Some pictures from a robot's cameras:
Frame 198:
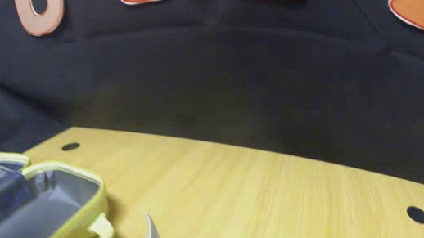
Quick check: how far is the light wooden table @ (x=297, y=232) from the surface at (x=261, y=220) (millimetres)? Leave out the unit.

62

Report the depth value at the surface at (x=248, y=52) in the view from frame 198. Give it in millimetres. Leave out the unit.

492

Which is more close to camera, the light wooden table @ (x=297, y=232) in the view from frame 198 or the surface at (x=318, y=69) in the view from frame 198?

light wooden table @ (x=297, y=232) in the view from frame 198

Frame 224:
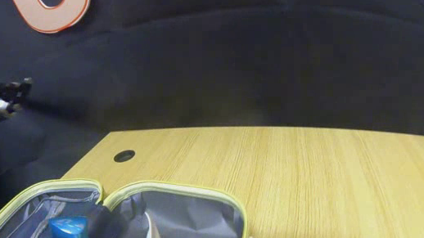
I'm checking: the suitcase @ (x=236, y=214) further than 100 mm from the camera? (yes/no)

Yes

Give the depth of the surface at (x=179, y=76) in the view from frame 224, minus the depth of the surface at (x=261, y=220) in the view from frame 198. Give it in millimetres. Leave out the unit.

182

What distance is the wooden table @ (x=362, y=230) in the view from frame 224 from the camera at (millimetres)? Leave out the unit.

314

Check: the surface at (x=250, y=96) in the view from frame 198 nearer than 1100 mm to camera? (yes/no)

Yes

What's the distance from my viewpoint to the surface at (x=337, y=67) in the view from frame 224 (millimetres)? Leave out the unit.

461

